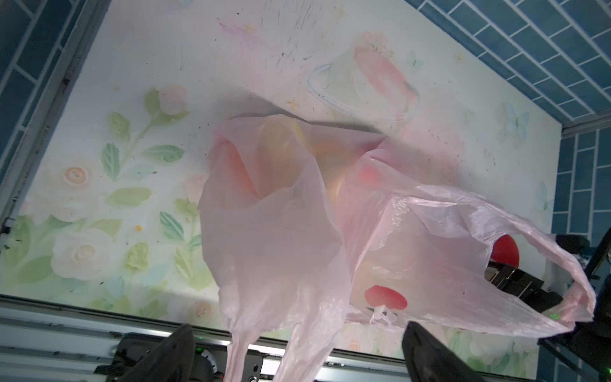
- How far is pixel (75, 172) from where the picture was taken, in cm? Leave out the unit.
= 28.7
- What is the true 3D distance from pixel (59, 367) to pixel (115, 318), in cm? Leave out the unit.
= 7.8
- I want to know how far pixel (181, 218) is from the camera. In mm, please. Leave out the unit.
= 323
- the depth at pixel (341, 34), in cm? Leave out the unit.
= 42.9
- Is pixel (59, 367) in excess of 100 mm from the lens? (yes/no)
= Yes.
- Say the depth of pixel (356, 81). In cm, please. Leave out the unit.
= 43.5
